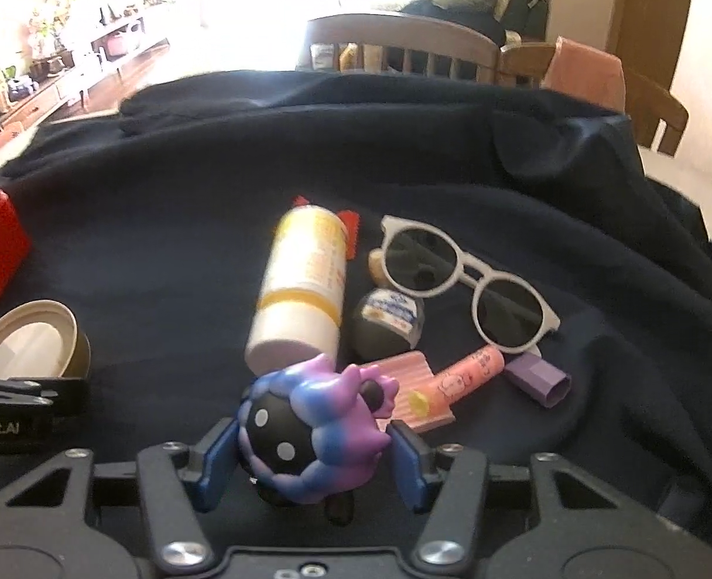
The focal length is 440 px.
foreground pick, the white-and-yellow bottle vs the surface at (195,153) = The white-and-yellow bottle.
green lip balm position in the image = Not in the image.
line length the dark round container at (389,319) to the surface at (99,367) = 6.9 in.
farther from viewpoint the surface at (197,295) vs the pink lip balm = The surface at (197,295).
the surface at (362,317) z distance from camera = 9.6 in.
